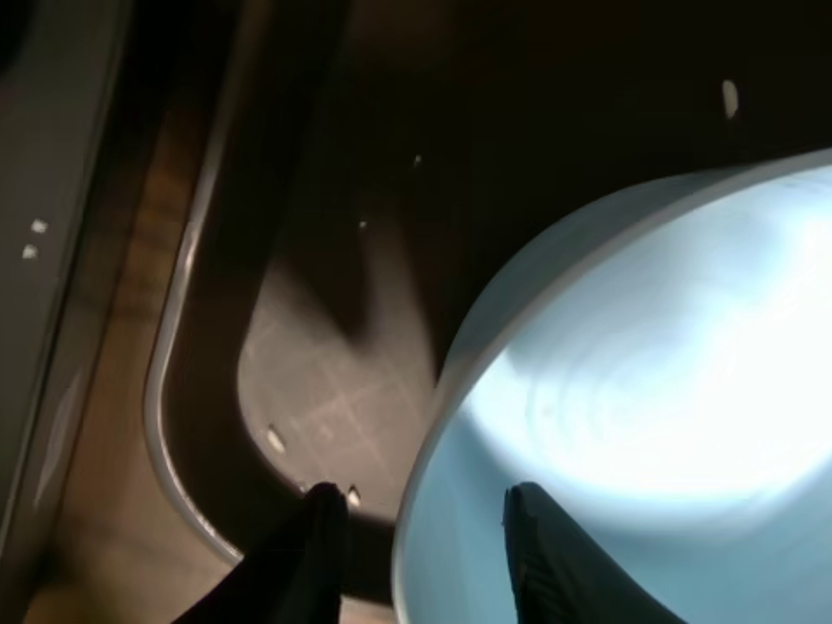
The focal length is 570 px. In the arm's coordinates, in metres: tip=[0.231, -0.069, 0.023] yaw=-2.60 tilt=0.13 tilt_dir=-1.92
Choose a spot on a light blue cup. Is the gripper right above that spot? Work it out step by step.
Light blue cup: pixel (706, 373)
Going straight down, the gripper lands at: (401, 411)
Gap right in the image ~ 0.066 m
Gap up in the image ~ 0.011 m
Image right, in the arm's axes = (cos(yaw), sin(yaw)) = (cos(-2.60), sin(-2.60)) = (-0.857, -0.516)
Image up, in the arm's axes = (-sin(yaw), cos(yaw)) = (0.516, -0.857)
Move = gap right * image right + gap up * image up = 0.066 * (-0.857, -0.516) + 0.011 * (0.516, -0.857) = (-0.051, -0.043) m
Target = tip + move = (0.231, -0.069) + (-0.051, -0.043) = (0.180, -0.112) m
Distance to move = sqrt((-0.051)**2 + (-0.043)**2) = 0.067 m
Lined up (within 0.02 m)? 0.067 >= 0.02, so no
